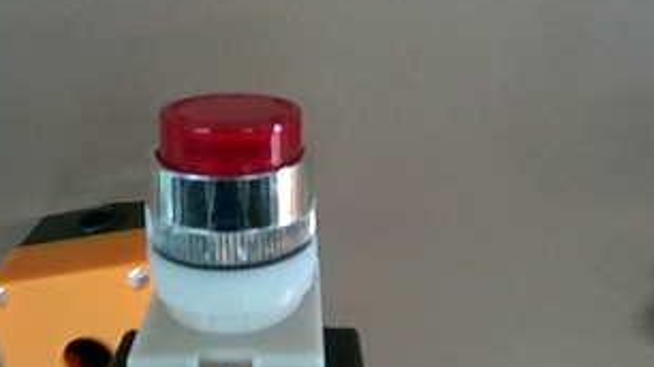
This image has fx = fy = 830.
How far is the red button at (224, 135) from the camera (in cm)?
13.7
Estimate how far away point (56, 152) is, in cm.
37.3
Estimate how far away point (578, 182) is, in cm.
36.2
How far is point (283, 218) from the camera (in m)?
0.138
